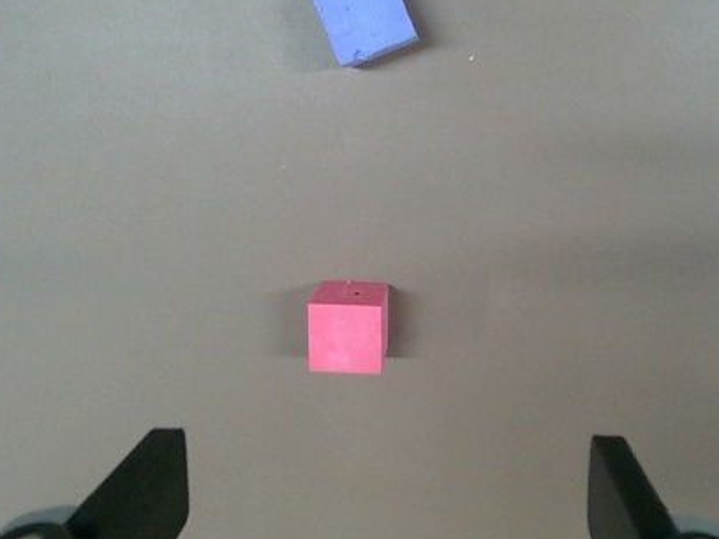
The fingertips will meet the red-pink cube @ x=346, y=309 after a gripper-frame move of 59 millimeters left, 46 millimeters down and 379 millimeters forward.
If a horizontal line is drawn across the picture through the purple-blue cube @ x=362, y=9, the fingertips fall below it.
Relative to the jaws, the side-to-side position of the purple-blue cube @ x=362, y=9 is 42 millimeters left.
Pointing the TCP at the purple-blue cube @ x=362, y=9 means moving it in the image up.
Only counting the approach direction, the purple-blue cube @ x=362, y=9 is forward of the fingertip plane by 354 millimeters.
